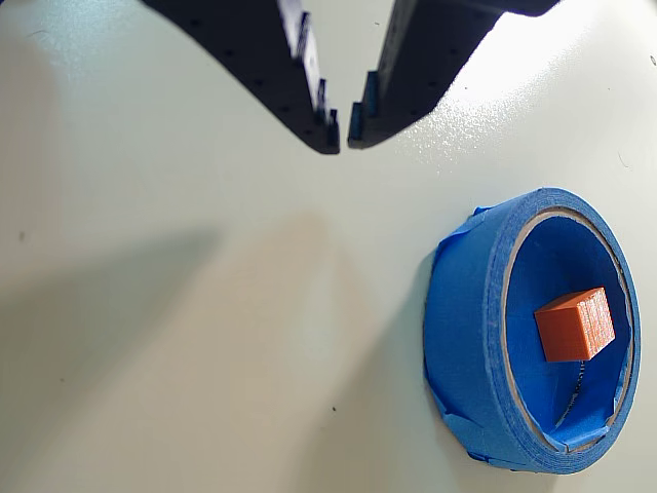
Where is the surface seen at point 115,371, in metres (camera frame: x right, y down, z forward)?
(-0.032, 0.021, 0.129)

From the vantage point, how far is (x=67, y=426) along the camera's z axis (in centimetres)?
12.4

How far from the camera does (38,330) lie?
122mm

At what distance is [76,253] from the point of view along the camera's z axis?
126 millimetres

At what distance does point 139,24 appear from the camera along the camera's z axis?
13.5cm

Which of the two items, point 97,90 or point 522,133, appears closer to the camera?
point 97,90

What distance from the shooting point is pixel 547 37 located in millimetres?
201

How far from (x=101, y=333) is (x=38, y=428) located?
16mm

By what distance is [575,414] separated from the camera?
189 mm

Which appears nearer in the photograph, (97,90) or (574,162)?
(97,90)

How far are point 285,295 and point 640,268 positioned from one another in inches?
4.19

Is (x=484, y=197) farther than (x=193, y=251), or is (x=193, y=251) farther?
(x=484, y=197)

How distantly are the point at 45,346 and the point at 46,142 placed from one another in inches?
1.13

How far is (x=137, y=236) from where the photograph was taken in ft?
0.43

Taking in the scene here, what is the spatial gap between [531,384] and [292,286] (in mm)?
62

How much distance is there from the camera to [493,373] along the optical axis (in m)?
0.16

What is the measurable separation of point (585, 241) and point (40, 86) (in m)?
0.12

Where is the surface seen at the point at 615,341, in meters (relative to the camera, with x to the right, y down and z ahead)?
(0.061, 0.025, 0.192)

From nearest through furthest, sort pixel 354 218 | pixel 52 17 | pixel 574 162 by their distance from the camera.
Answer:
pixel 52 17
pixel 354 218
pixel 574 162

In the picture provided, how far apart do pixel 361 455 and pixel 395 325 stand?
0.03 m

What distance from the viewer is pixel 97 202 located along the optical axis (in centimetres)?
12.8

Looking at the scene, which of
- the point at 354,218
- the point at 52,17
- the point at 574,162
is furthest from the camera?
the point at 574,162

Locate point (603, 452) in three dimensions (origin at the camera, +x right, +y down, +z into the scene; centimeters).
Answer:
(5.7, 4.7, 18.7)
